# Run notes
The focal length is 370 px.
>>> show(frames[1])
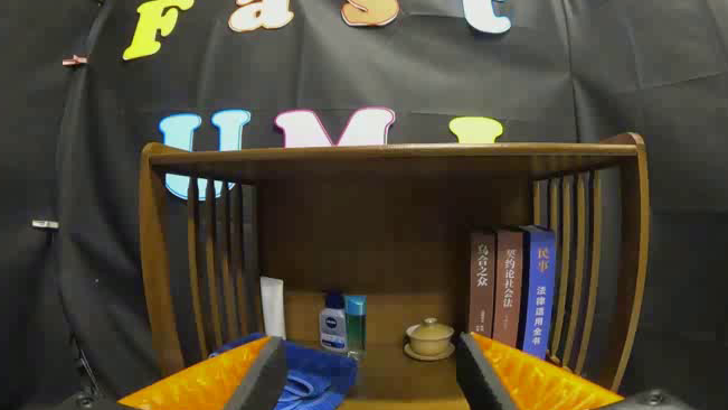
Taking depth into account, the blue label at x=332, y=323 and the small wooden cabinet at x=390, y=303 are 4.8 inches apart.
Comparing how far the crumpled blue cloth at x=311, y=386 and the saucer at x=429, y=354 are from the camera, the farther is the saucer.
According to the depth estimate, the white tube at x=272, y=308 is 24.5 inches from the camera.
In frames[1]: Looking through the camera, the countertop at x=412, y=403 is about 17.2 inches away.
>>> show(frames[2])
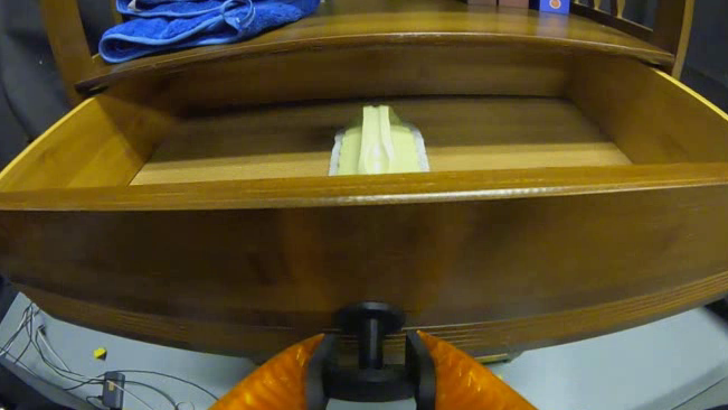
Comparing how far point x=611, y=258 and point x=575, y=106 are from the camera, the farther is point x=575, y=106.
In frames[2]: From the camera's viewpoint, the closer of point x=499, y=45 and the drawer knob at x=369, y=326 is the drawer knob at x=369, y=326.
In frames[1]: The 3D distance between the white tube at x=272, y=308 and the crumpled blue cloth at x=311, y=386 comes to 9.6 inches.
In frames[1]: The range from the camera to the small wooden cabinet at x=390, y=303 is 26.7 inches.
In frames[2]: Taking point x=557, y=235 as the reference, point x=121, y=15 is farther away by 5.9 inches.
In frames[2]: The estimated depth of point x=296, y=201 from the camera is 4.1 inches.
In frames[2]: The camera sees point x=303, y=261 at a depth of 4.6 inches.
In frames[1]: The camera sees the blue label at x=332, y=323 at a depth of 25.0 inches.
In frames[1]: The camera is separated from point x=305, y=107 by 45.1 inches.
